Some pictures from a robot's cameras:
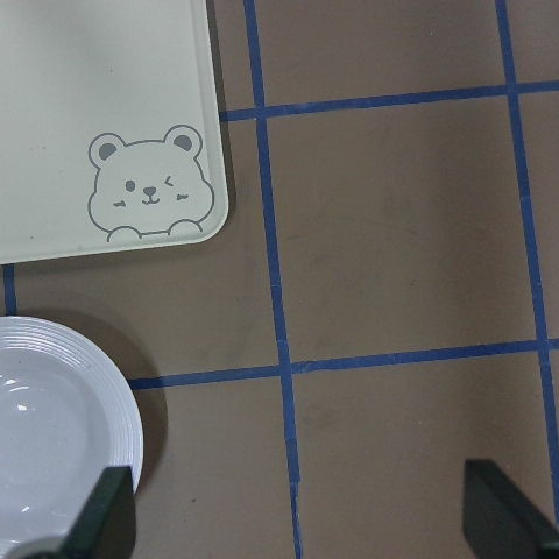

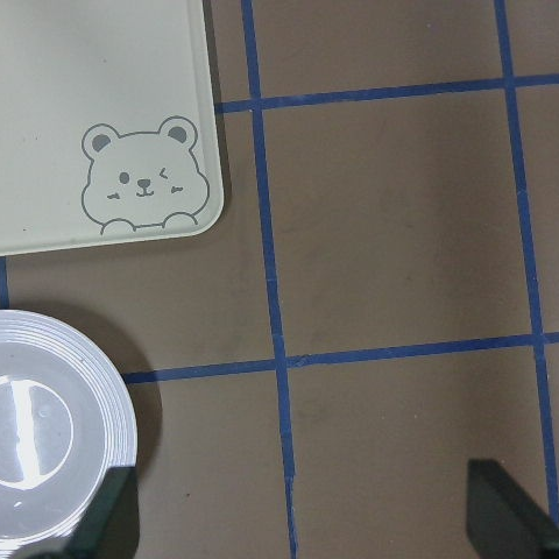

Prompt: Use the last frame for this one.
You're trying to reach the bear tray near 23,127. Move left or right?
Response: Left.

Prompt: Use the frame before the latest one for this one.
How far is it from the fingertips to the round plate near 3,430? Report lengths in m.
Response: ~0.413 meters.

